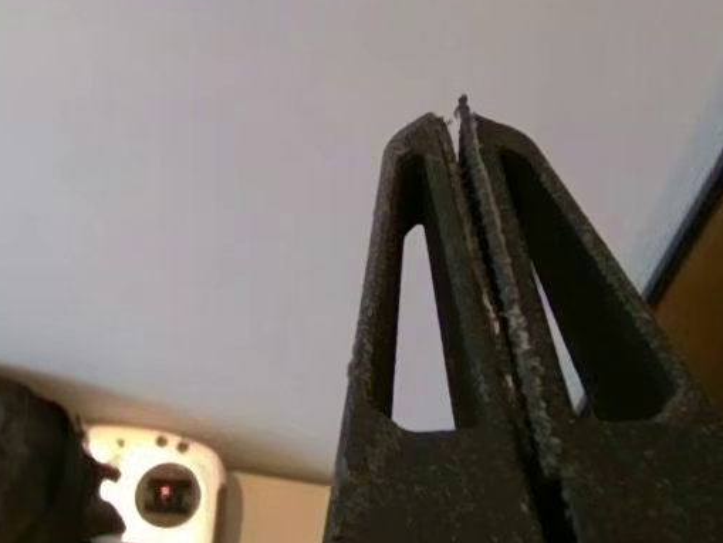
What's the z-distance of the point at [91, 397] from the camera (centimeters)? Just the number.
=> 78.1
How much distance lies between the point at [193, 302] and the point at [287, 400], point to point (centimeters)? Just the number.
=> 14.1
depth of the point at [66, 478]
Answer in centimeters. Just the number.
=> 72.5
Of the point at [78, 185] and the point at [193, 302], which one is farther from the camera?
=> point at [193, 302]
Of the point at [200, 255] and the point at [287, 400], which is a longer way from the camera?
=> point at [287, 400]
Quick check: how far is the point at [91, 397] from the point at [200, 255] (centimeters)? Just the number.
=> 24.1
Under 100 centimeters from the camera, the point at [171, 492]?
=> Yes.
